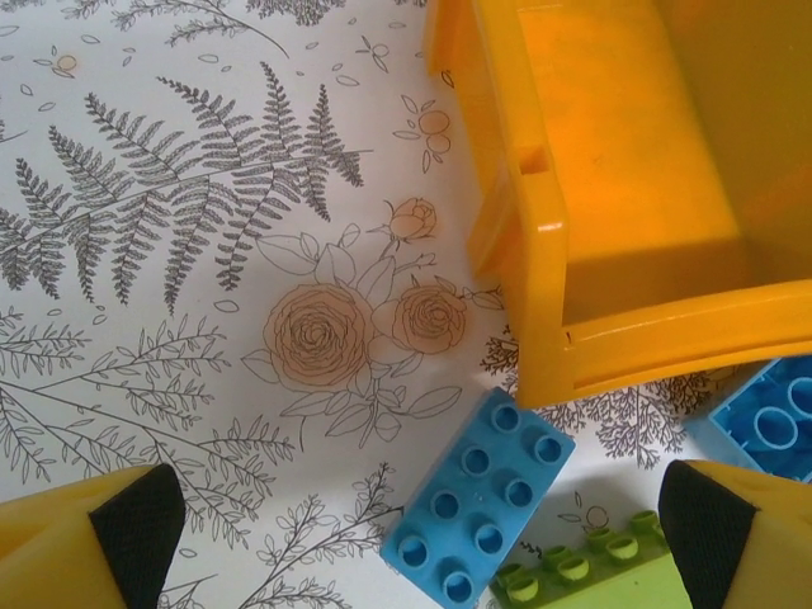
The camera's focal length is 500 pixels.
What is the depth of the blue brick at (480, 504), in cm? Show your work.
Actual size ≈ 3.2 cm
Edges: (433, 471), (520, 532)
Size in pixels = sqrt((520 - 433)^2 + (532 - 471)^2) = 106 px
Depth = focal length * actual size / size in pixels = 500 * 3.2 / 106 = 15.1 cm
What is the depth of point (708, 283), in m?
0.19
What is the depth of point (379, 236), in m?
0.19
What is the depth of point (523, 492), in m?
0.15
